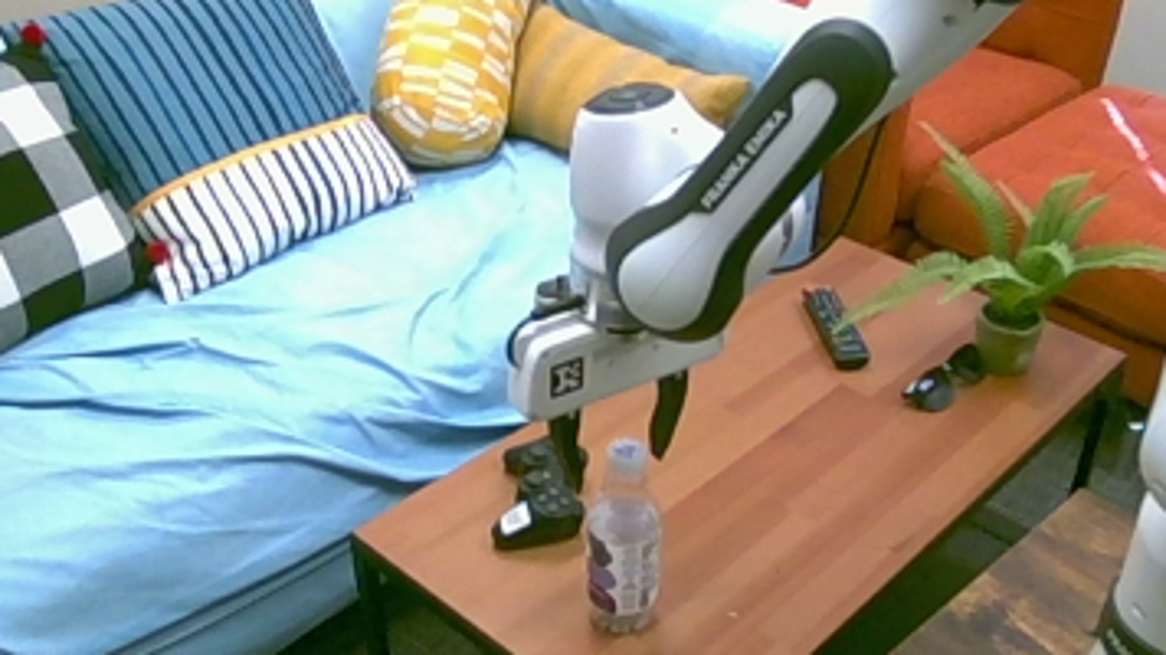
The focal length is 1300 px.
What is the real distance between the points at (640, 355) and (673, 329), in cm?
19.2
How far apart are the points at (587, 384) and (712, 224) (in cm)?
25.2
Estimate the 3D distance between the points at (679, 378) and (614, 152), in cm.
25.2
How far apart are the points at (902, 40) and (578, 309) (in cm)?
35.3
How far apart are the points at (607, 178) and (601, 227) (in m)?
0.041
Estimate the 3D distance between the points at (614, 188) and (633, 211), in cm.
2.3
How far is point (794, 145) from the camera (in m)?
0.794
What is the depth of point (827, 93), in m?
0.775
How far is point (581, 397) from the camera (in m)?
1.052
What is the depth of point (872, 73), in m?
0.764
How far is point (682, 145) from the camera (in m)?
0.932
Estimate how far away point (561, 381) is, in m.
1.031
